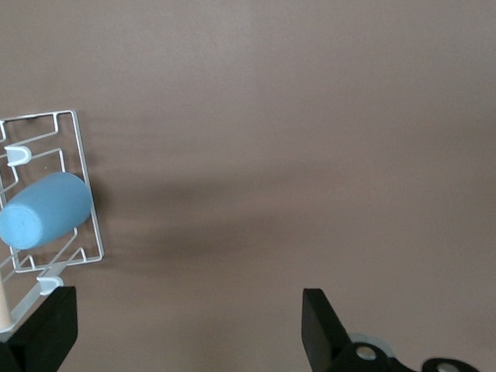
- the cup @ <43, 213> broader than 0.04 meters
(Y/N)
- Y
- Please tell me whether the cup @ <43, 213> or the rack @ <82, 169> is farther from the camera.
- The rack
